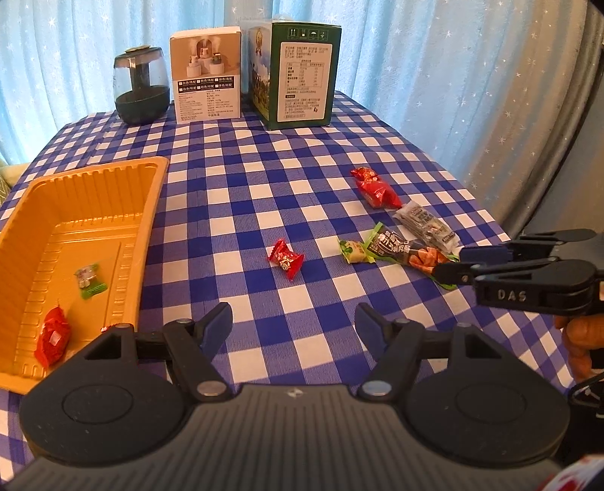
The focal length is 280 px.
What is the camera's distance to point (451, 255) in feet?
0.97

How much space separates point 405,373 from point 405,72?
0.90 m

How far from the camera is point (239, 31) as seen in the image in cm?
40.9

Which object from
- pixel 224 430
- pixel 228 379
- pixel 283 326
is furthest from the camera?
pixel 283 326

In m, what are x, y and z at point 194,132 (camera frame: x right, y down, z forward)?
(-0.184, -0.197, 0.473)

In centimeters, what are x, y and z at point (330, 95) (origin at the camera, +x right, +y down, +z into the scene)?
(6.8, -26.9, 47.8)

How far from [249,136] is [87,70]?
734 millimetres

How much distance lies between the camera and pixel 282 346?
22.7cm

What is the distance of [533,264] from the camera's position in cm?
13.7

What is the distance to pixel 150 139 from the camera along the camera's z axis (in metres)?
0.45

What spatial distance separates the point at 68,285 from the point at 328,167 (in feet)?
1.27

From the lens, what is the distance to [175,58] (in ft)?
1.35

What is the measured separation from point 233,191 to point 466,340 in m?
0.33

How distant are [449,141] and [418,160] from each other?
1.829 ft

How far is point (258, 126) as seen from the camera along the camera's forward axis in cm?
50.4

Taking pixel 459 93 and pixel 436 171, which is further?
pixel 459 93

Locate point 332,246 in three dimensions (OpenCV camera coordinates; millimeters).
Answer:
(42, 9, 311)

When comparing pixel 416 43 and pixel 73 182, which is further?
pixel 416 43

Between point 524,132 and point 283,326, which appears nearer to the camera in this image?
point 283,326

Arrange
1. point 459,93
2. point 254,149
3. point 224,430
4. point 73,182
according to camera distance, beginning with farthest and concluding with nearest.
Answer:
point 459,93 > point 254,149 > point 73,182 > point 224,430

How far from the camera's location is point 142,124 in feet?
1.64

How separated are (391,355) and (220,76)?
0.54m

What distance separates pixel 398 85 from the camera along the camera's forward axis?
74.4 centimetres
